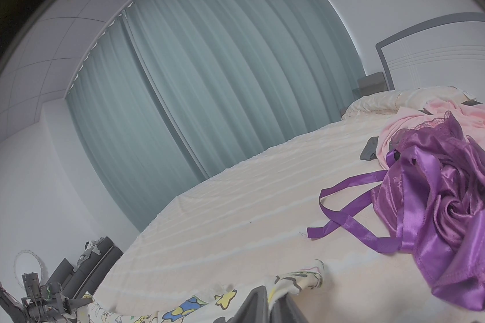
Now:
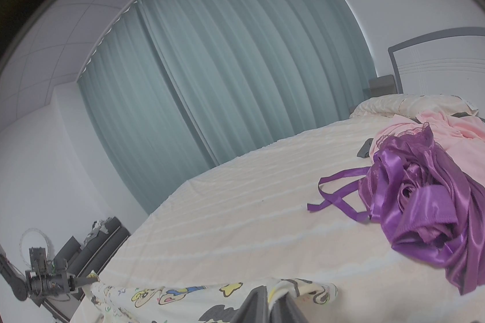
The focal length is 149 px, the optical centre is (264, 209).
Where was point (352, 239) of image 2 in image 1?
[376, 281]
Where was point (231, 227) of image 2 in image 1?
[213, 259]
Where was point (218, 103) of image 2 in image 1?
[205, 115]
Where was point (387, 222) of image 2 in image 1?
[424, 254]
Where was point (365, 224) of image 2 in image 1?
[391, 256]
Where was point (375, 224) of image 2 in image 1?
[405, 255]
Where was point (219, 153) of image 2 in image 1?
[209, 167]
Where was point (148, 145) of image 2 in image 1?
[136, 162]
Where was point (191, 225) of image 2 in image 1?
[173, 253]
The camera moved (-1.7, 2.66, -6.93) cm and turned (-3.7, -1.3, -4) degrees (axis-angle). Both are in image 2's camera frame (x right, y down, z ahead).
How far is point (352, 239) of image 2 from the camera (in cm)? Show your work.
Match in image 1: (376, 281)
Lens distortion: too large to triangulate
Depth ≈ 18.1 cm
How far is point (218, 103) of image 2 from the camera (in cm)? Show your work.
Match in image 1: (205, 115)
Lens distortion: too large to triangulate
Depth ≈ 111.8 cm
